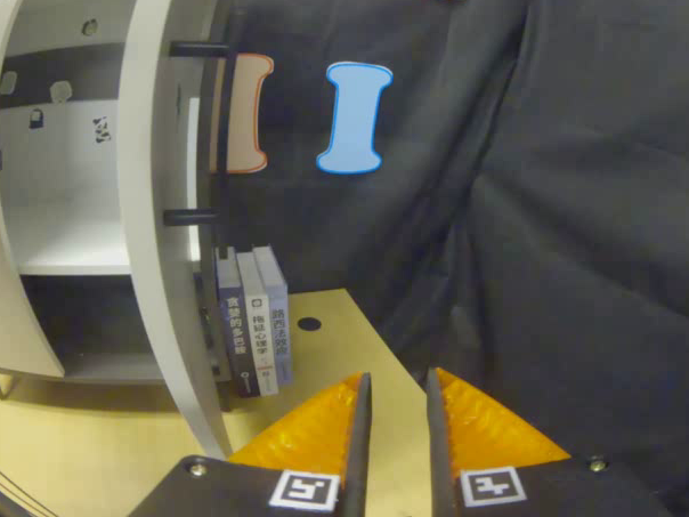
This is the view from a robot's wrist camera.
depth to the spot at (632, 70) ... 49.5 centimetres
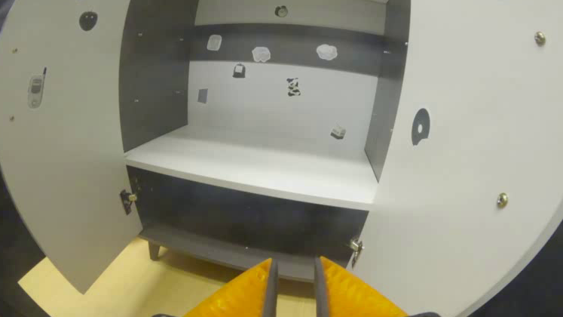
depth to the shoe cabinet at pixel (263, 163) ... 44.3 centimetres
